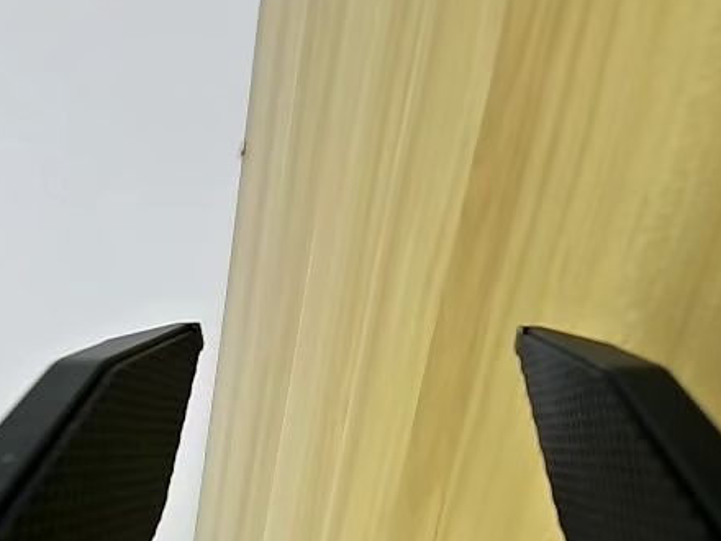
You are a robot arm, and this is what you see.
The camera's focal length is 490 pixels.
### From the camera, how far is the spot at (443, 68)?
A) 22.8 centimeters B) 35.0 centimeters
A)

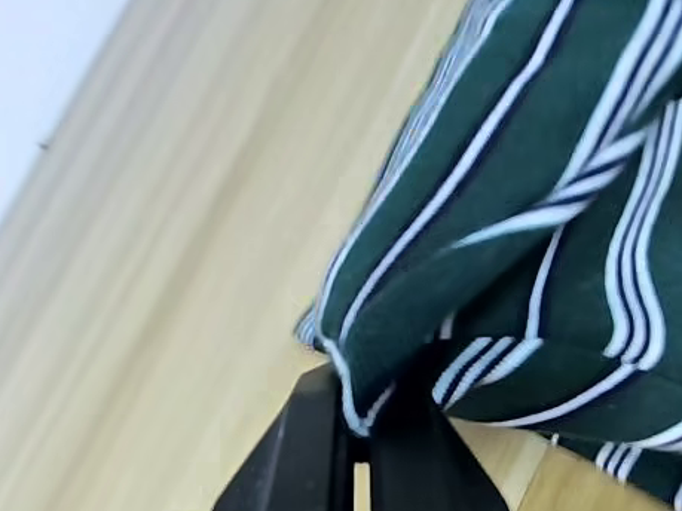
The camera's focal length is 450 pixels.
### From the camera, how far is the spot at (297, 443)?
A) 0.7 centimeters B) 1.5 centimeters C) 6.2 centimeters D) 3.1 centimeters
C)

